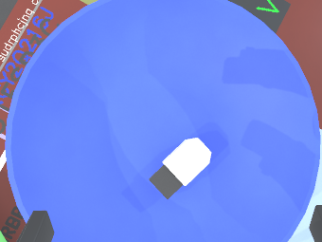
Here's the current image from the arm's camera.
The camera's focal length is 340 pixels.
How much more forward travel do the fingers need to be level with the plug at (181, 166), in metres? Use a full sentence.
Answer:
Ignoring sideways offset, the plug at (181, 166) is ahead of the fingertips along the gripper's axis by 0.070 metres.
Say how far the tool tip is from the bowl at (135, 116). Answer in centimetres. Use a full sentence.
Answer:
From the end effector fingertips to the bowl at (135, 116) it is 10.1 centimetres.
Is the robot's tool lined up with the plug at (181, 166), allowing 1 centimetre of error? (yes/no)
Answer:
no
